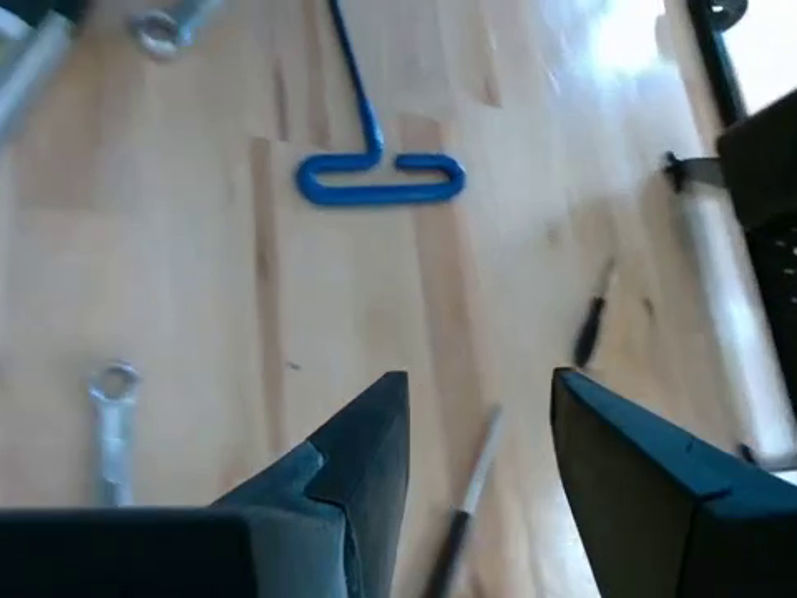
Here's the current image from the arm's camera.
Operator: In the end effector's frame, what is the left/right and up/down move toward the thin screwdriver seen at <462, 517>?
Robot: Right by 0.3 centimeters; down by 13.5 centimeters
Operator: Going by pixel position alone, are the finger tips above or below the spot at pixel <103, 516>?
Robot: Above
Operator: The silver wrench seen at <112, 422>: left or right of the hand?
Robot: Left
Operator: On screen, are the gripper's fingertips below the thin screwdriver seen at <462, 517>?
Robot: No
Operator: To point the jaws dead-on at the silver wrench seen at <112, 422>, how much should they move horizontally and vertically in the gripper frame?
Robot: Left by 12.7 centimeters; down by 5.3 centimeters
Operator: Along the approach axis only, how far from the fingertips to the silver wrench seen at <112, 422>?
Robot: Approximately 6.8 centimeters
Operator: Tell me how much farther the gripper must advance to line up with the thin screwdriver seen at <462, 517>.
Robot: Approximately 11.1 centimeters
